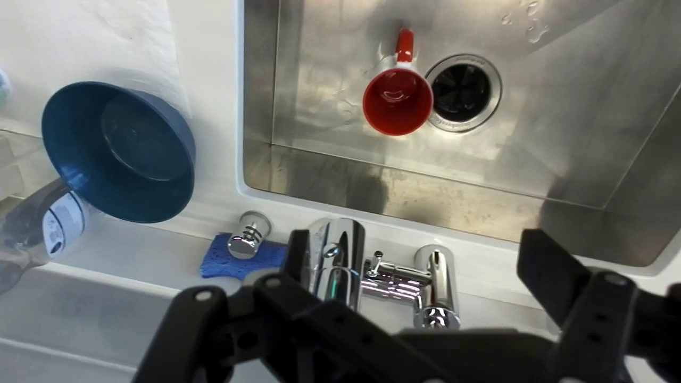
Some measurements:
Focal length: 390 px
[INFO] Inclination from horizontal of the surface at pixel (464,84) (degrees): 2
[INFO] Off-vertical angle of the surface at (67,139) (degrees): 21
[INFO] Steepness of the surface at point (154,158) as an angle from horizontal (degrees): 3
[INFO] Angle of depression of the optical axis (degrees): 57
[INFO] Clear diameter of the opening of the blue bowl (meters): 0.16
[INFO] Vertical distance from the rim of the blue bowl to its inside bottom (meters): 0.06
